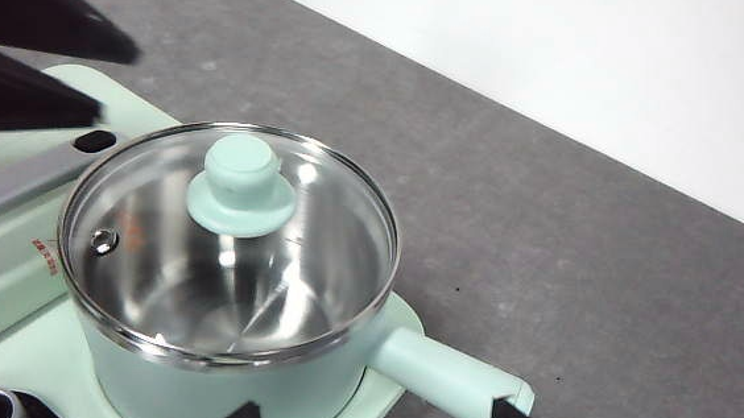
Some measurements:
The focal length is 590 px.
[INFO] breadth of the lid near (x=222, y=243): 6.1 inches.
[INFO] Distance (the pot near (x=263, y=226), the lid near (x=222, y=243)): 1.1 inches.
